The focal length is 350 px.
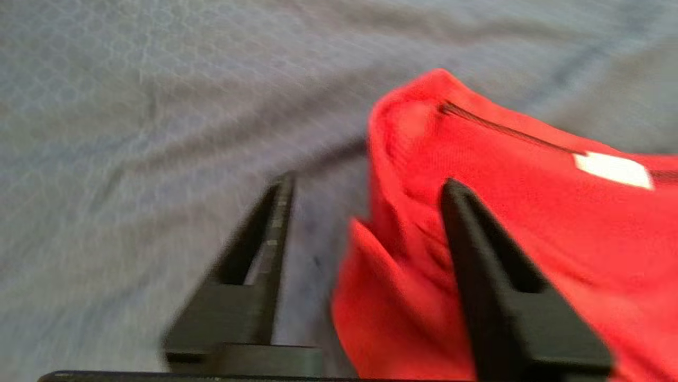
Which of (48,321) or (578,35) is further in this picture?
(578,35)

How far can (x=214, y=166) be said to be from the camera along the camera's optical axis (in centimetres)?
14.0

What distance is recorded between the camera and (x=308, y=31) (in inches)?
6.17

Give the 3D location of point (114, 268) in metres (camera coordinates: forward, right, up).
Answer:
(0.128, -0.083, -0.027)

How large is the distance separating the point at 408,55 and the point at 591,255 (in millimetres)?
119

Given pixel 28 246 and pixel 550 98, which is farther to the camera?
pixel 550 98

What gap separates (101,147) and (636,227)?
22.5 cm

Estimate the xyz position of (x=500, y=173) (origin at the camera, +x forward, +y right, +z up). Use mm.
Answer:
(146, 69, 10)

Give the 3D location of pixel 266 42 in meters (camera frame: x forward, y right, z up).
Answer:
(0.153, -0.031, 0.068)

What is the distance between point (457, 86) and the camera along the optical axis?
0.516 feet

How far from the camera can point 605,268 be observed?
0.145m

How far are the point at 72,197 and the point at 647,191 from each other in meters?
0.240

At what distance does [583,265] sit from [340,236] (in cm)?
10.3

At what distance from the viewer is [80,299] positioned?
0.125 m

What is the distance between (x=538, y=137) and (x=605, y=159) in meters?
0.034

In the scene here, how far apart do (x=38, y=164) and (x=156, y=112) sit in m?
0.046

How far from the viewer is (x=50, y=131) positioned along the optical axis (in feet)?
0.432

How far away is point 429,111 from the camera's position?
14.8 cm

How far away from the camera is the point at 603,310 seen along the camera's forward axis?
14.3 cm

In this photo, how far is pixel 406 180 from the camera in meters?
0.141
